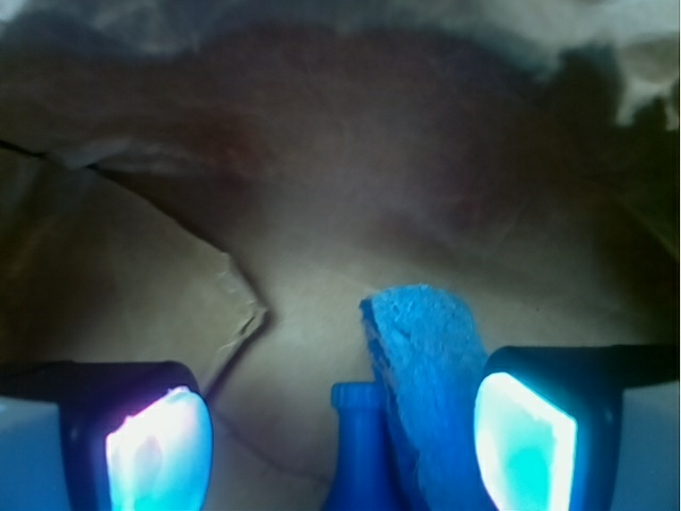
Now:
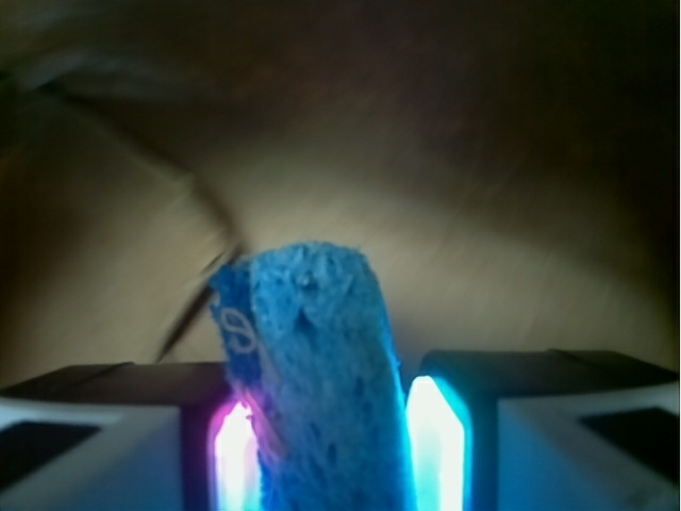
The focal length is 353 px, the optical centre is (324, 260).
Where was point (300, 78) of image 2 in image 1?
[319, 163]
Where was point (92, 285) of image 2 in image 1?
[128, 346]
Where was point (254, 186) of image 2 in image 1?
[279, 254]
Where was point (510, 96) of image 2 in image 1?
[498, 176]
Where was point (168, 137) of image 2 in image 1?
[200, 211]
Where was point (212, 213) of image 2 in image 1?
[242, 278]
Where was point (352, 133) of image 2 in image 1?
[364, 207]
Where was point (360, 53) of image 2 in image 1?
[371, 145]
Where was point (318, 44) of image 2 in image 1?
[335, 138]
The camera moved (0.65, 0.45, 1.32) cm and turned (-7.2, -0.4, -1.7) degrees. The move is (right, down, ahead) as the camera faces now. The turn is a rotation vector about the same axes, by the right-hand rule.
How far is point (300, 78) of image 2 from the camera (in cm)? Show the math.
Match in image 1: (319, 163)
Lens distortion: small
With the camera's turn undone = (319, 163) rotated by (7.2, 0.4, 1.7) degrees = (325, 113)
Parallax in y = 113 - 78 = 35 px
Pixels from centre = 113 - 260 = -147 px
Depth = (focal length * move down - pixels from centre * move ahead) / parallax = (353 * 0.45 - (-147) * 1.32) / 35 = (158.85 - (-194.04)) / 35 = 352.89 / 35 = 10.1 cm
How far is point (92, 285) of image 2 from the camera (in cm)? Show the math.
Match in image 1: (128, 346)
Lens distortion: too large to triangulate
Depth ~ 11.0 cm
